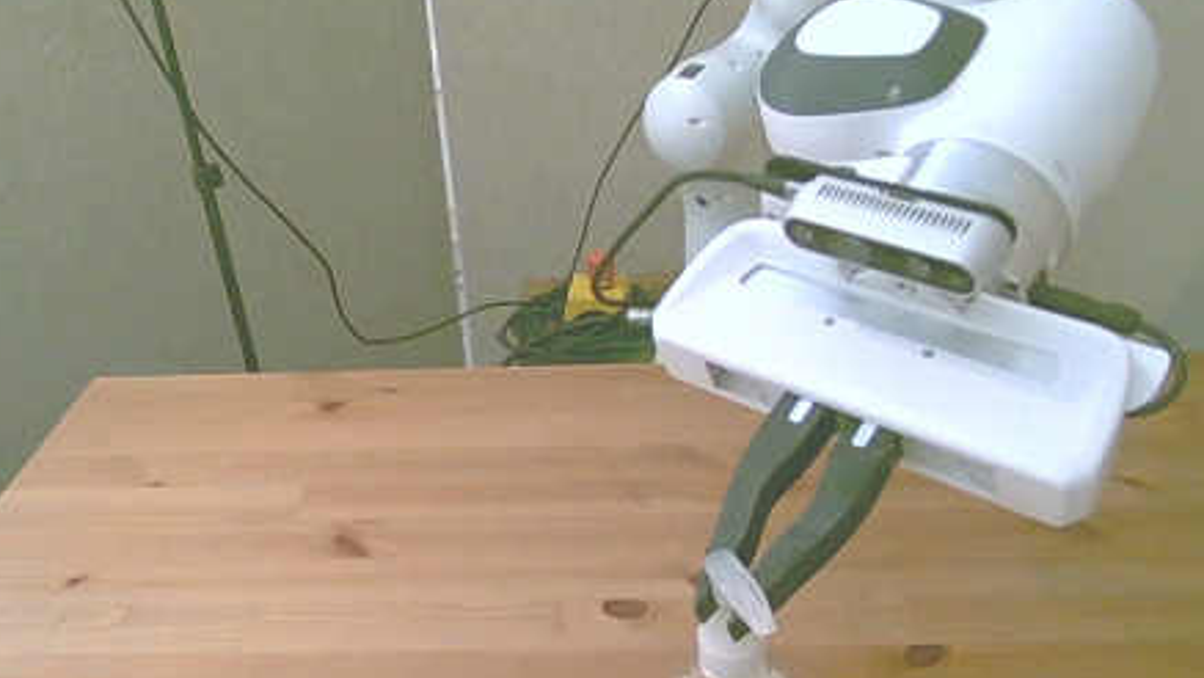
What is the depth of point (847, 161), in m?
0.518
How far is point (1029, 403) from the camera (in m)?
0.406
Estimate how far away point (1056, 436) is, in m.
0.395
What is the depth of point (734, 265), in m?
0.490
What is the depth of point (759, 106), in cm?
53.1
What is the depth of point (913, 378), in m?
0.428
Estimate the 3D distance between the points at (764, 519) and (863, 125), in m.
0.195
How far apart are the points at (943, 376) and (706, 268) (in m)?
0.120
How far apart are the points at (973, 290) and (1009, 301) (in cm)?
1.6
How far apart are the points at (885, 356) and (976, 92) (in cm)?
12.9
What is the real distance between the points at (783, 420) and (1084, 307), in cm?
12.8
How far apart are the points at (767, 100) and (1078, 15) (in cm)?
13.8
